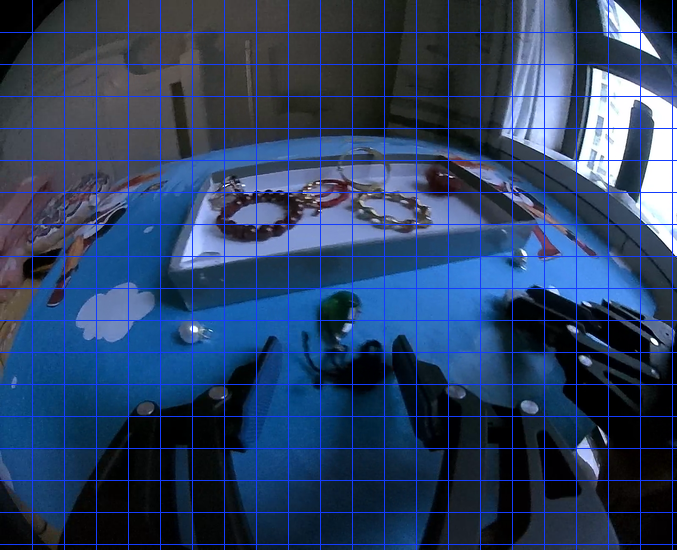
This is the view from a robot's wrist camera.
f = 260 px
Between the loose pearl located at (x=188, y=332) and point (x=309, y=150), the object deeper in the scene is point (x=309, y=150).
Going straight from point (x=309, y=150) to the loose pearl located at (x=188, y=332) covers 0.381 m.
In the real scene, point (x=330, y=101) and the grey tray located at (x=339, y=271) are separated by 0.927 m, point to point.
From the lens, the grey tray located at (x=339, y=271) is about 0.159 m away.
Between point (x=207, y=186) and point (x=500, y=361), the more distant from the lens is point (x=207, y=186).
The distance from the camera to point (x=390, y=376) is 0.121 m.
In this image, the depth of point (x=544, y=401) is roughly 0.101 m.
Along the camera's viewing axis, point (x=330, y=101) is 0.813 m out.
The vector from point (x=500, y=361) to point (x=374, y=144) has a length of 0.458 m.
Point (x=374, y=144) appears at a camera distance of 0.460 m.
